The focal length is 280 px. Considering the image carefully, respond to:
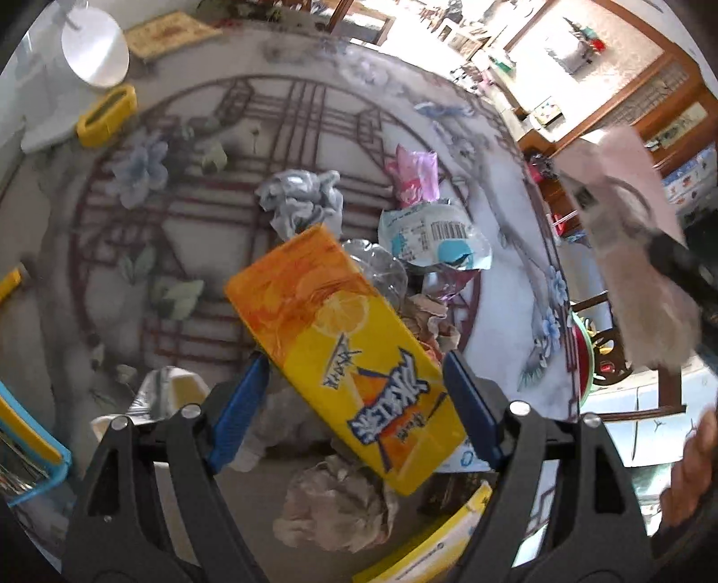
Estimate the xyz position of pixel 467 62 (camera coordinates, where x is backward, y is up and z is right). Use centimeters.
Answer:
(-272.0, 308.1, 154.6)

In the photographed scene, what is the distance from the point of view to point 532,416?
66 millimetres

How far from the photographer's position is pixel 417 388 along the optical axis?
0.114 meters

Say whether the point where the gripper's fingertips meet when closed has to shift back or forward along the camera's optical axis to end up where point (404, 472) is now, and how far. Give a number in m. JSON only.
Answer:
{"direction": "back", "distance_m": 0.024}

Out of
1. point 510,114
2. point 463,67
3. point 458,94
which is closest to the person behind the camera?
point 458,94

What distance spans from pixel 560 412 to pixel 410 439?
0.337 meters

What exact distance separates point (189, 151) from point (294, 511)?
312 millimetres

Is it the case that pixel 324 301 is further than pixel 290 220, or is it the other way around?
pixel 290 220

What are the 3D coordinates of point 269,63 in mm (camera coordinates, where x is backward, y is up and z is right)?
(-297, 323, -130)

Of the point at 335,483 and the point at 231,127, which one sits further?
the point at 231,127

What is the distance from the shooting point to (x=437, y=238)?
0.209 meters

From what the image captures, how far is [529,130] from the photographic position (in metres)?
1.914

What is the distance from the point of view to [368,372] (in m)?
0.114

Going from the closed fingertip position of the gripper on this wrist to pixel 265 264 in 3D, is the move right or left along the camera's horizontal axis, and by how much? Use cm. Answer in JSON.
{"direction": "left", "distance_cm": 4.1}

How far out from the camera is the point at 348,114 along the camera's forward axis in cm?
30.5

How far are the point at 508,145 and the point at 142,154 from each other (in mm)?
621

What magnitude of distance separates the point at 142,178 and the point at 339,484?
0.293 metres

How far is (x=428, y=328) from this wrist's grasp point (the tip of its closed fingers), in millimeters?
86

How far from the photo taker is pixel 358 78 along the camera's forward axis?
1.146 feet

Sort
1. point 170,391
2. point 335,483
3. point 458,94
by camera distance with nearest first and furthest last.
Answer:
point 170,391 < point 335,483 < point 458,94

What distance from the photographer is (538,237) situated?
380 millimetres

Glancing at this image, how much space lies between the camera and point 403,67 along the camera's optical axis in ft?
1.402

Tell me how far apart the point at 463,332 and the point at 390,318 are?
0.168m

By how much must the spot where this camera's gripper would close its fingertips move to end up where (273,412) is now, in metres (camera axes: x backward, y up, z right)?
(-0.043, -0.058, -0.059)

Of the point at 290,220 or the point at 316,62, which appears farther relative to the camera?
the point at 316,62

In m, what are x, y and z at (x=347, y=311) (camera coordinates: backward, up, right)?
(-0.118, -0.013, -0.004)

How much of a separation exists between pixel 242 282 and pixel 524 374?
1.038 feet
